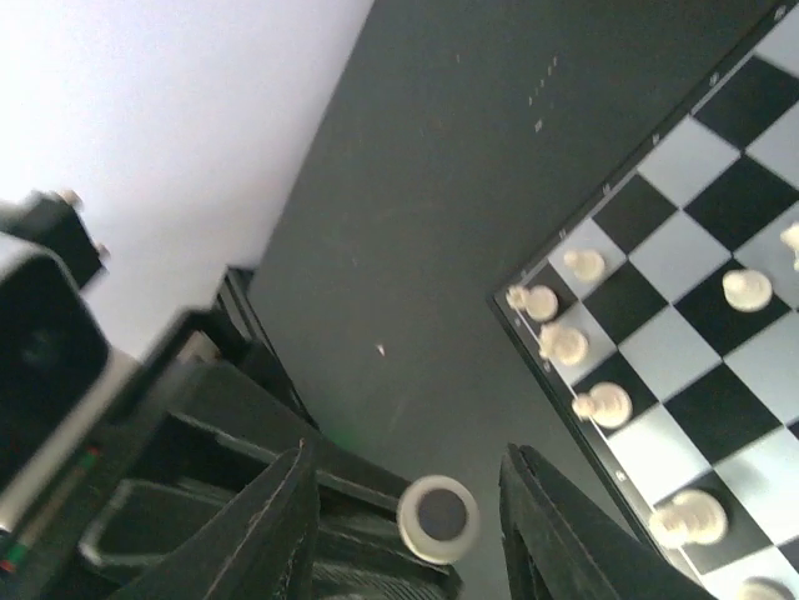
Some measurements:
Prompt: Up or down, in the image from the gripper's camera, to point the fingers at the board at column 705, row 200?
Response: Going by the hand-eye camera, the hand must shift toward the board up.

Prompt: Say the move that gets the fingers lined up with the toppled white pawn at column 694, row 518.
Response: Pointing the fingers straight at the toppled white pawn at column 694, row 518 calls for a shift of 11.3 cm right and 8.6 cm down.

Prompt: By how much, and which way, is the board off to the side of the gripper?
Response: Measured sideways from the fingers, the position of the board is 13.4 cm right.

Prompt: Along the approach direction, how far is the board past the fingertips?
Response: Projected onto the approach axis, the distance from the fingertips to the board comes to 14.5 cm.

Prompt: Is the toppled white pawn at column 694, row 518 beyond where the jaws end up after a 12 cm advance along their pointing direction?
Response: no

